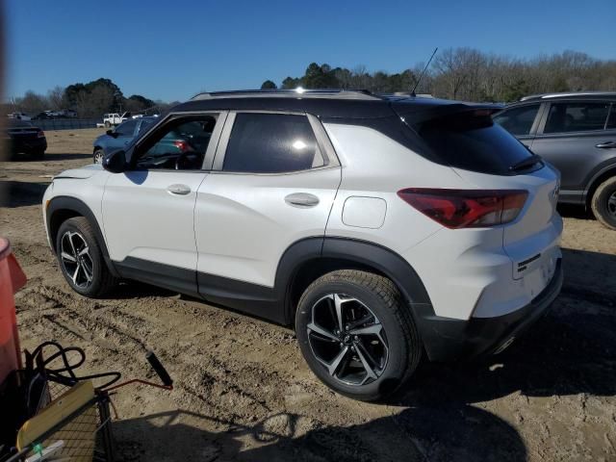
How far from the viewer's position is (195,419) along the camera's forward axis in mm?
2871

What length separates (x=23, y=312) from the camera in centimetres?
432

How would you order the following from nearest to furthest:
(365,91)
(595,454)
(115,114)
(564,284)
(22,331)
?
1. (595,454)
2. (365,91)
3. (22,331)
4. (564,284)
5. (115,114)

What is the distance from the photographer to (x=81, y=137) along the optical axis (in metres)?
34.4

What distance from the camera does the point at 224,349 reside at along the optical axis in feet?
12.0

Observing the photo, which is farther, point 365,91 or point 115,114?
point 115,114

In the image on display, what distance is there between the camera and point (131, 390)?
3176 mm

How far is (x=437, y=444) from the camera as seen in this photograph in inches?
104

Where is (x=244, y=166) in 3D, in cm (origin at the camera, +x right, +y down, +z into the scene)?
(-42, -44, 338)

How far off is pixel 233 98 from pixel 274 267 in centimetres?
130

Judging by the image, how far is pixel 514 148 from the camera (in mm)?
3189

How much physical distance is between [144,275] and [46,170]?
12.5 m

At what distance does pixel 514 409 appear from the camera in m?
2.91

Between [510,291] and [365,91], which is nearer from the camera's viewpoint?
[510,291]

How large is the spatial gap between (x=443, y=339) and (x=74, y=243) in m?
3.43

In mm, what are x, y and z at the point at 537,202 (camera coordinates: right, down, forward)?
(1301, -161, 2840)

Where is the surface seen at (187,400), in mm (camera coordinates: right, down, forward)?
(-732, 1030, 3039)

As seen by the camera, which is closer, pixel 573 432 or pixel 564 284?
pixel 573 432

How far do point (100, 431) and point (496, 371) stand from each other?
2.43m

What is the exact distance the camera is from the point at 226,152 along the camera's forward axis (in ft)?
11.5

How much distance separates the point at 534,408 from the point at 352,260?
4.53ft

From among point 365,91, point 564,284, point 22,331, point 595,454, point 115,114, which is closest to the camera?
point 595,454

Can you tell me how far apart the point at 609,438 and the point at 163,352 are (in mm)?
2828
